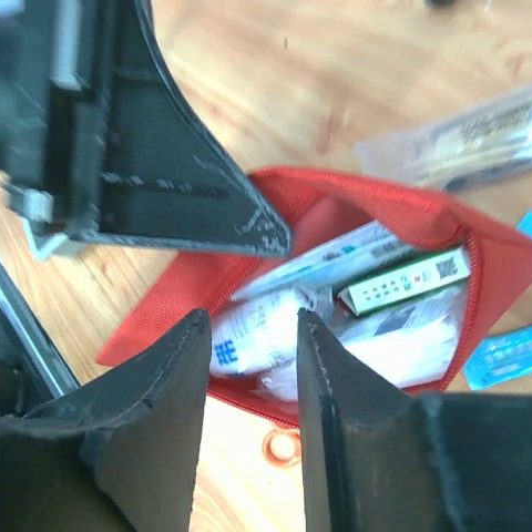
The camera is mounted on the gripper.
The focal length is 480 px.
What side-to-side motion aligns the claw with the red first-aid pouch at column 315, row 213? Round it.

0.03 meters to the right

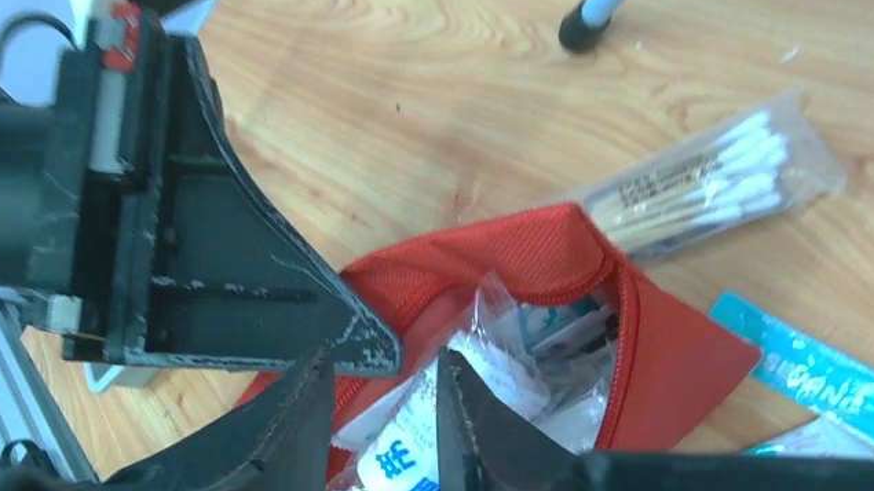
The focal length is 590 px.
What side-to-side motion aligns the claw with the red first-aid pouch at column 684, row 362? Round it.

0.09 meters to the right

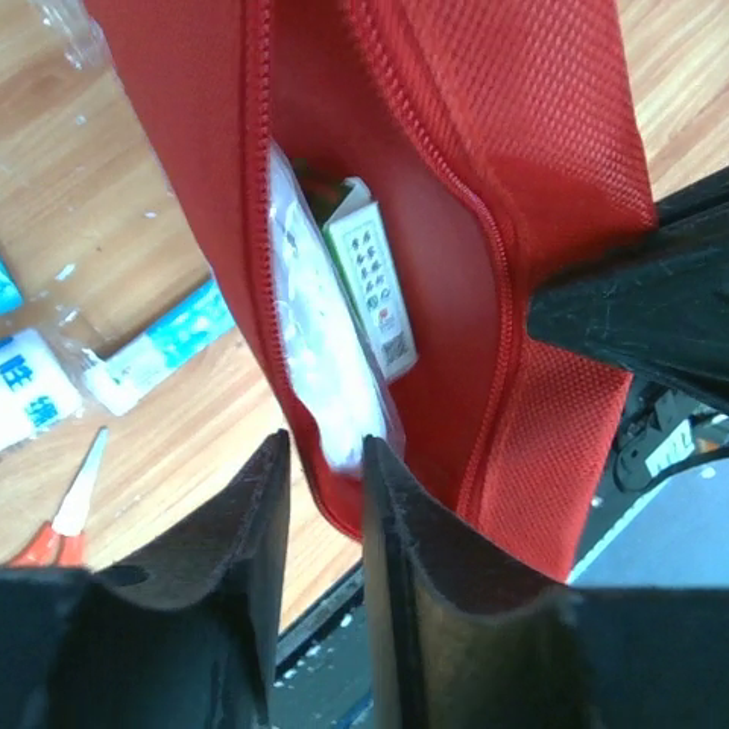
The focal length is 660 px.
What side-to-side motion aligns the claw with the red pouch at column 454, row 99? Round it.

0.02 meters to the right

